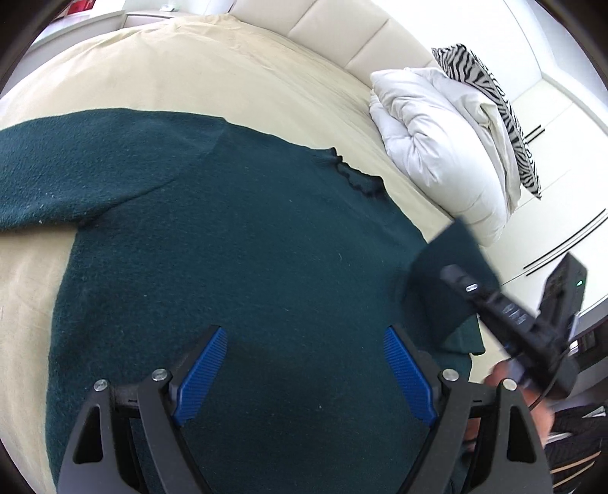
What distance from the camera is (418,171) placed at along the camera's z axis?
1.588 feet

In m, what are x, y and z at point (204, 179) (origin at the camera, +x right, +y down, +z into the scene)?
(-0.074, -0.063, 0.159)

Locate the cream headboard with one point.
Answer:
[342,34]

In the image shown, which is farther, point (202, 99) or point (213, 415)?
point (202, 99)

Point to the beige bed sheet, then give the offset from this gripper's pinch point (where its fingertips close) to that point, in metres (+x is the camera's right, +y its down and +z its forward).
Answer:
(213,76), offset (-0.134, -0.316, 0.123)

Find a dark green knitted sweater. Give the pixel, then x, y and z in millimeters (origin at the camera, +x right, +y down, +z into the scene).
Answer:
(236, 243), at (-44, -13, 152)

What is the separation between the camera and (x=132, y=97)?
0.150 meters

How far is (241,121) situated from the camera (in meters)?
0.231

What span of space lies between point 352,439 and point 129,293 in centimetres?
17.1

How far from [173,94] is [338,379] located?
0.328 m

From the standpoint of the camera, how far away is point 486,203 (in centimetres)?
50.0

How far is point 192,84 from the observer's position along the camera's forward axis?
21.6 cm

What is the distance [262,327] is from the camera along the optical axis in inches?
5.41

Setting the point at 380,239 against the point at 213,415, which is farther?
the point at 380,239

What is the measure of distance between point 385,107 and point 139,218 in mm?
767

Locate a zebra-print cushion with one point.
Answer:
(469, 68)

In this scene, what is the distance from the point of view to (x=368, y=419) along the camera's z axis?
0.485 feet

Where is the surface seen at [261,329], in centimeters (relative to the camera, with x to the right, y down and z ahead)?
(-2.5, 4.0, 13.7)

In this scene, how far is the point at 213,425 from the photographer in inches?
3.68

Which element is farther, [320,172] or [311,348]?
[320,172]

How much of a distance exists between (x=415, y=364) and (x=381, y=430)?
119 millimetres

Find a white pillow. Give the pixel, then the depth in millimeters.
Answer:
[436, 140], 418 millimeters
